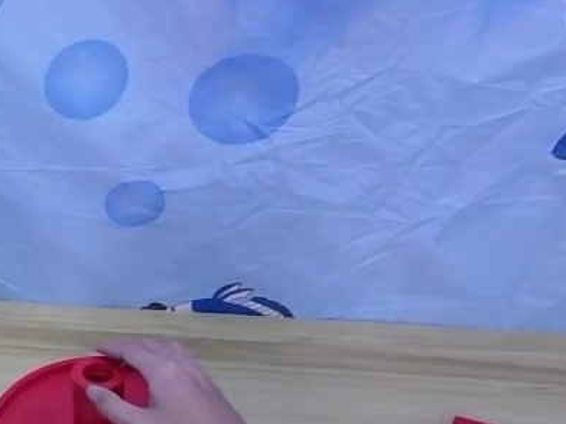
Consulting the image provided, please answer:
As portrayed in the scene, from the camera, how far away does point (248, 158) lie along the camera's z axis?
2.118 feet

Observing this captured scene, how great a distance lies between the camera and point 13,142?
59.3 cm

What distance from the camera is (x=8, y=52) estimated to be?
55.1 cm

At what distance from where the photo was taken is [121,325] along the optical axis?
2.316ft

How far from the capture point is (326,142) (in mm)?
646

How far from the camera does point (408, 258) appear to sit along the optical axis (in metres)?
0.724

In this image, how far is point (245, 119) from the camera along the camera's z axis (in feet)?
2.053

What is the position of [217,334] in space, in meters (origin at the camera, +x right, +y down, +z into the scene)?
(-0.065, 0.143, 0.727)

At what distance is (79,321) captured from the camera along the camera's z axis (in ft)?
2.306

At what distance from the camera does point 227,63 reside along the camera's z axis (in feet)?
1.953
